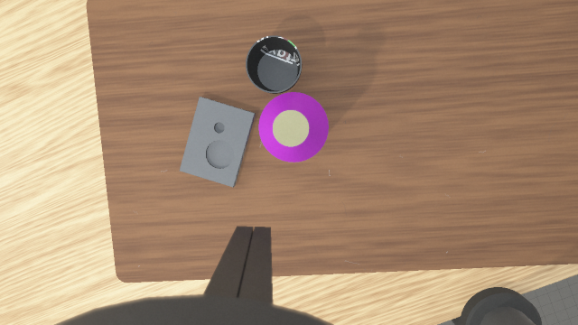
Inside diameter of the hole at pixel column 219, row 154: 3.5 centimeters
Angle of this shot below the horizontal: 83°
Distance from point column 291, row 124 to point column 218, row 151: 18.7 centimeters
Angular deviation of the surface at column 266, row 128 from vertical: 32°
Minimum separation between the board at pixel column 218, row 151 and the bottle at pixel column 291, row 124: 2.0 centimeters
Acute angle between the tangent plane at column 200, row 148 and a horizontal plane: 0°
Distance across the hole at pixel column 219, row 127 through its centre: 1.3 centimeters
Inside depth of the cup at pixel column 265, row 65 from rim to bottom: 5.1 centimeters
